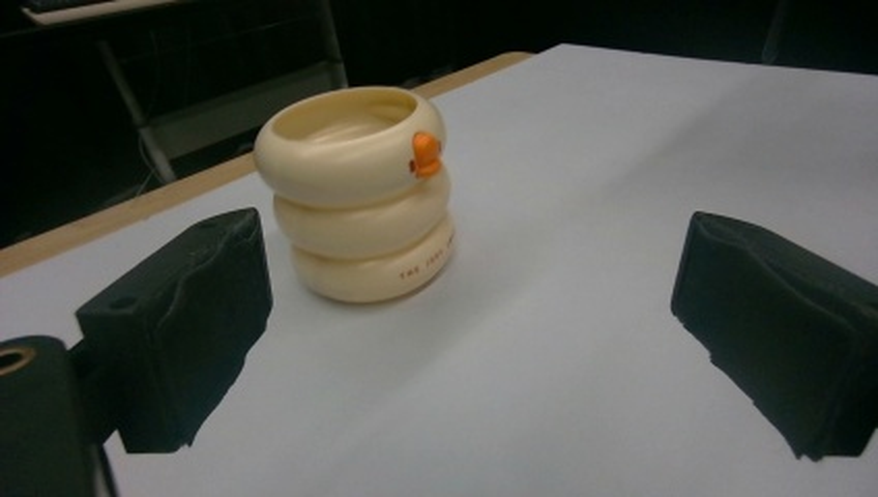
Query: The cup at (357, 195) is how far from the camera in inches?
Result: 8.5
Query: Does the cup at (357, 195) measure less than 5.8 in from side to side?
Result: yes
